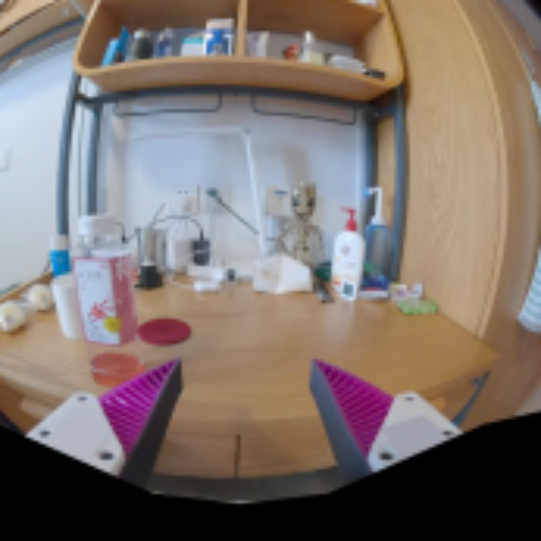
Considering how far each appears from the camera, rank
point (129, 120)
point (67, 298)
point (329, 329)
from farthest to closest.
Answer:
point (129, 120)
point (329, 329)
point (67, 298)

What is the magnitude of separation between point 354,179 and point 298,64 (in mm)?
438

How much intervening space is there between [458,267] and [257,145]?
61.7 cm

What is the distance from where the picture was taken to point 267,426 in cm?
24.2

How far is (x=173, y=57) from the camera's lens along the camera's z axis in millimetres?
411

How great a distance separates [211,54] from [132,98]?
9.74 inches

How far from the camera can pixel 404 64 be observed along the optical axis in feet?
1.564

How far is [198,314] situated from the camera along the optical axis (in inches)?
18.94

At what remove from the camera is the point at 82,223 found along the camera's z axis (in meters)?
0.214

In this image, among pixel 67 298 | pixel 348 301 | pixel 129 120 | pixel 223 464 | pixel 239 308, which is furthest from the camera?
pixel 129 120

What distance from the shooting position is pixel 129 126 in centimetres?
65.2

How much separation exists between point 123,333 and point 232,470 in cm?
20.1

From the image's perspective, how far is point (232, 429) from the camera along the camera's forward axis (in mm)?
238

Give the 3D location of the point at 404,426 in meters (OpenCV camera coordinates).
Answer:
(0.051, 0.057, 0.078)

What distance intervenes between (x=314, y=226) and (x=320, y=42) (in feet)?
2.036

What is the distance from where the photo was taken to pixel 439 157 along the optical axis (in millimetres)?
466

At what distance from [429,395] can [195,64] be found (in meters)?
0.712

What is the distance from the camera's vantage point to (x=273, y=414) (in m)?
0.250

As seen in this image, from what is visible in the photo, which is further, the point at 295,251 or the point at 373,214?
the point at 373,214

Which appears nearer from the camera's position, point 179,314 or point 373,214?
point 179,314

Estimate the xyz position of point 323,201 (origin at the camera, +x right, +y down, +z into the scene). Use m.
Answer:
(0.167, -0.209, 0.814)

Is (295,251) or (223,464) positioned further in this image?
(295,251)

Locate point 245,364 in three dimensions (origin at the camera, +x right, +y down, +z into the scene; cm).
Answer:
(-3.0, 12.2, 34.0)
